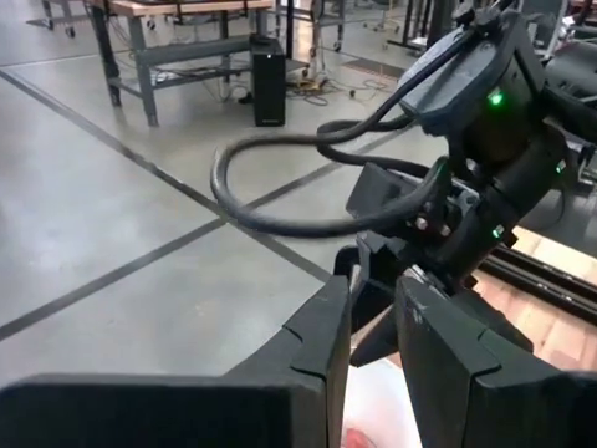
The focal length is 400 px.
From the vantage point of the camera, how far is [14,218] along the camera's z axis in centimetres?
229.5

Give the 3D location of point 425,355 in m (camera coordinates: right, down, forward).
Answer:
(0.025, 0.026, 0.077)

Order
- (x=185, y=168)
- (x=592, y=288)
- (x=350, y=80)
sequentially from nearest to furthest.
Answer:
1. (x=592, y=288)
2. (x=185, y=168)
3. (x=350, y=80)

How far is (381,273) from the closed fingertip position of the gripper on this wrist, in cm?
19.1

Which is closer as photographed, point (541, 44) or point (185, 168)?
point (185, 168)

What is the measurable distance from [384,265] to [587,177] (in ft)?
8.813

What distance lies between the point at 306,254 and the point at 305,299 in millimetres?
323

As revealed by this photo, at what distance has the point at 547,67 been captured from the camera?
0.259 metres

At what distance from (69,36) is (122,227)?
13.808 feet

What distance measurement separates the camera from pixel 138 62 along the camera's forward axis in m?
3.106

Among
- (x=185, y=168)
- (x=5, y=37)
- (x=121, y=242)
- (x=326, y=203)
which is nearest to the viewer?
(x=121, y=242)

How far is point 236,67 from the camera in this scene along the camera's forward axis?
12.352 ft

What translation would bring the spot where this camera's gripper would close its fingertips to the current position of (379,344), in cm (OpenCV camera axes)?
(3.5, 6.3, 16.6)

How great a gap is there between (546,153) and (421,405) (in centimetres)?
21.9

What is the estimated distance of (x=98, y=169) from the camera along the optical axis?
108.56 inches

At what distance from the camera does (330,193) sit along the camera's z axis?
260.9 cm

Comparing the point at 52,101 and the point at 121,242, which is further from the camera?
the point at 52,101

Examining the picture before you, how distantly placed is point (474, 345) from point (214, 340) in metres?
1.660

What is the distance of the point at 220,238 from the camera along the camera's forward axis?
7.166 ft

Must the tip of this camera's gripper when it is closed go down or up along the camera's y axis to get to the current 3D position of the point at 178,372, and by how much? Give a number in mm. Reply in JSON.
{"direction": "down", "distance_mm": 521}

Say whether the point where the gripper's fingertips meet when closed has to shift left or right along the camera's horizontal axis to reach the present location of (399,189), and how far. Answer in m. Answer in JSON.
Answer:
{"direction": "right", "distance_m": 0.038}

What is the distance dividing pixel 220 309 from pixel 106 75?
2.730 metres

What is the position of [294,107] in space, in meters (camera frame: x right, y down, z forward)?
(-0.032, -1.094, 3.825)

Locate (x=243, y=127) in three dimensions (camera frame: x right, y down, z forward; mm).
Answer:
(-455, -809, 3453)

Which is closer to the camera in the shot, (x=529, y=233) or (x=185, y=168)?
(x=529, y=233)

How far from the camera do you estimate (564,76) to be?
0.244 m

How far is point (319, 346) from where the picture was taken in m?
0.067
